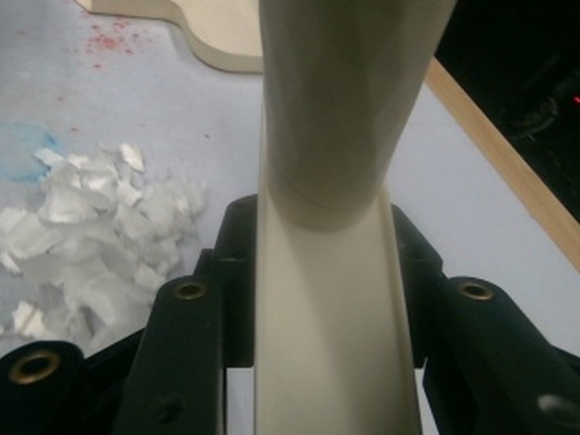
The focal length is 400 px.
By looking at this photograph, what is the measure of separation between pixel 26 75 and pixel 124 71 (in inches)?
2.50

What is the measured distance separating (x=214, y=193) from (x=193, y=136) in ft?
0.168

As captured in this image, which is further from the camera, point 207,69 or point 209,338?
point 207,69

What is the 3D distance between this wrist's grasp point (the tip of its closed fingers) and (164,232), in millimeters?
128

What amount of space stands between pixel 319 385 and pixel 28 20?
34.3 centimetres

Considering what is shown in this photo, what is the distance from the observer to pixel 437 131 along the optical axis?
390 mm

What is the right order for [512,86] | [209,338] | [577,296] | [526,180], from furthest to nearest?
[512,86] > [526,180] > [577,296] > [209,338]

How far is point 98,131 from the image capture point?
24.7 centimetres

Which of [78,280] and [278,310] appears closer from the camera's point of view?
[278,310]

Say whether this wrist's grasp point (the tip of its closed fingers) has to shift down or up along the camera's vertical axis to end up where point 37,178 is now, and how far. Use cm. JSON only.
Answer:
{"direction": "up", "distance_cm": 2.8}

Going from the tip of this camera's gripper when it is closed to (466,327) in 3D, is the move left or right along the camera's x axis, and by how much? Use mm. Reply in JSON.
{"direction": "right", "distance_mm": 23}

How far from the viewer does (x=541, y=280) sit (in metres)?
0.309

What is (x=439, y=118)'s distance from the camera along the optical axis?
407 mm

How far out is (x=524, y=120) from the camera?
166.2cm

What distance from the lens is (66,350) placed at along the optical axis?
0.061 m

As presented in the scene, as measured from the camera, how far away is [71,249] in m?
0.195

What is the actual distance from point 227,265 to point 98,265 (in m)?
0.141

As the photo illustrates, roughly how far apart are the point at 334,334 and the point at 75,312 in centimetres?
15.3

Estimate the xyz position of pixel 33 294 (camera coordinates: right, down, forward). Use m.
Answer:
(-0.119, 0.036, 0.178)

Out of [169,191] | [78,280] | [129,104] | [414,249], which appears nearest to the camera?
[414,249]

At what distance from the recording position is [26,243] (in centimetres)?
18.8

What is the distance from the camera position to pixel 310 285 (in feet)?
0.258

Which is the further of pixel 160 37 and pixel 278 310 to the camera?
pixel 160 37

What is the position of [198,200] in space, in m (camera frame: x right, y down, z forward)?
(-0.056, -0.011, 0.240)

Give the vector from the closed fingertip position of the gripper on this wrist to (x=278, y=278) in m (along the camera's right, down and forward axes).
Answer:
(-0.008, 0.006, -0.033)

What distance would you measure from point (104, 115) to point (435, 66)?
17.12 inches

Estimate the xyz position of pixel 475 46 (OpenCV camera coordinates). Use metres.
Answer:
(0.640, -0.592, 1.370)
